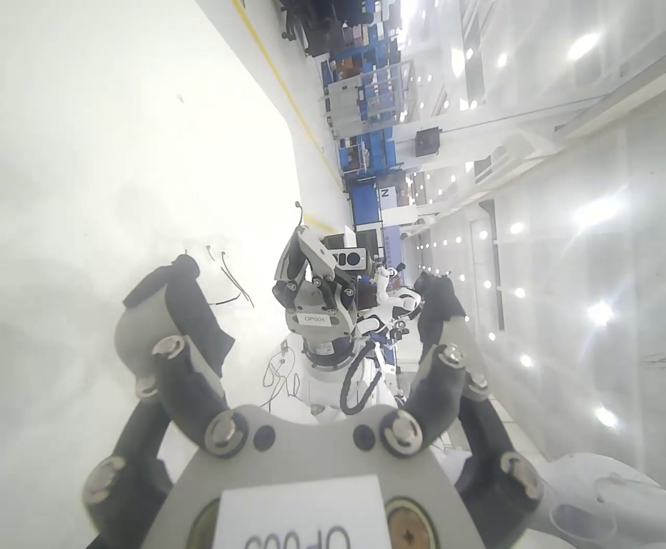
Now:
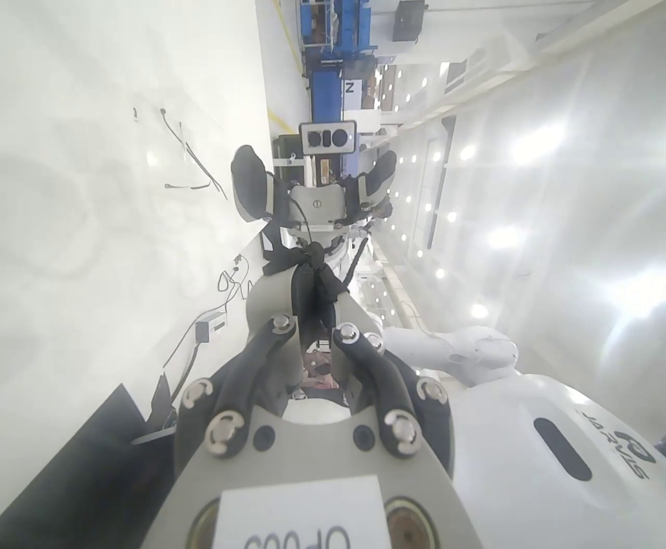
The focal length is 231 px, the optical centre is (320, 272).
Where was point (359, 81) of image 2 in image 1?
[392, 187]
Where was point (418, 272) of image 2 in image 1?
[494, 359]
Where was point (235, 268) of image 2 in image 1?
[281, 360]
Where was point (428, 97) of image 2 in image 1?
[460, 189]
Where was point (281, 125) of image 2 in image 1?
[325, 229]
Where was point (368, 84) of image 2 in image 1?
[401, 188]
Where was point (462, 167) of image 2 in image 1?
[515, 242]
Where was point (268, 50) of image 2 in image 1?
[315, 180]
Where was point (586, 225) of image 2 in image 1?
out of view
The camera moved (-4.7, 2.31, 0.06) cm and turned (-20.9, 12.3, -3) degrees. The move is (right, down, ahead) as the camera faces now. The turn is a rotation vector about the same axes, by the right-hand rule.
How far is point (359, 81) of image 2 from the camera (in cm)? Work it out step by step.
Match in image 1: (392, 187)
Lens distortion: small
Corrected for the turn = (392, 187) rotated by (20.9, -12.3, 3) degrees = (358, 82)
Shift in x = 358 - 359 = -1 px, too small to triangulate
Estimated depth: about 499.9 cm
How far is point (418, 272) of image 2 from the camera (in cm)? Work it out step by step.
Match in image 1: (494, 359)
Lens distortion: small
Corrected for the turn = (494, 359) rotated by (20.9, -12.3, 3) degrees = (416, 272)
Shift in x = 416 - 418 = -2 px, too small to triangulate
Estimated depth: about 621.7 cm
